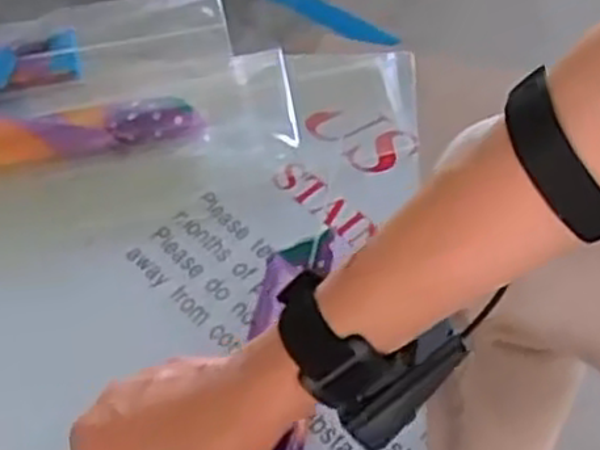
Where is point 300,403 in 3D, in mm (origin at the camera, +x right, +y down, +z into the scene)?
(1, 79, 416)

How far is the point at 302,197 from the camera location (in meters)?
0.60

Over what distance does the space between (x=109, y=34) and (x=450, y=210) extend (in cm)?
39.5

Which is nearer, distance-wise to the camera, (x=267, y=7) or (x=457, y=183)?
(x=457, y=183)

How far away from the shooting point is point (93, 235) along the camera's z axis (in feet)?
2.02

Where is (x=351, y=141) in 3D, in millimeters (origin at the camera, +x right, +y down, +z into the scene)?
(35, -57, 622)

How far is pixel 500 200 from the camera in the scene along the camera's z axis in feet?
1.21

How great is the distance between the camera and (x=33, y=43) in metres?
0.69

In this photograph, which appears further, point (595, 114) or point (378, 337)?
point (378, 337)

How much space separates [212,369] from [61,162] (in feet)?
0.83

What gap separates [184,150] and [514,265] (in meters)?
0.30

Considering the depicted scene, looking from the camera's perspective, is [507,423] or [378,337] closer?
[378,337]

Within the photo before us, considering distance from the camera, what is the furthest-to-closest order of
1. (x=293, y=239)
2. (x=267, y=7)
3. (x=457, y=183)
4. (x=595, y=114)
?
1. (x=267, y=7)
2. (x=293, y=239)
3. (x=457, y=183)
4. (x=595, y=114)

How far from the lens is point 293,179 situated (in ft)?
2.00

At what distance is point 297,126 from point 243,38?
583 mm

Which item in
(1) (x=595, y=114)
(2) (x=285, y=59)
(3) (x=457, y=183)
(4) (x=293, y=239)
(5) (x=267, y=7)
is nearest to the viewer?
(1) (x=595, y=114)

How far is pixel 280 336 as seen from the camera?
41.2cm

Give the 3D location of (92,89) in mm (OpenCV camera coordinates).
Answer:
(-141, -94, 661)

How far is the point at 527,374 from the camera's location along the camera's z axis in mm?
645

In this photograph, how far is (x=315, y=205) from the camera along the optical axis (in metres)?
0.60

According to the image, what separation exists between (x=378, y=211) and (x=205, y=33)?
7.72 inches

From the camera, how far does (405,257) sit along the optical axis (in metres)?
0.39

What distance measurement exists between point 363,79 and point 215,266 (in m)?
0.17
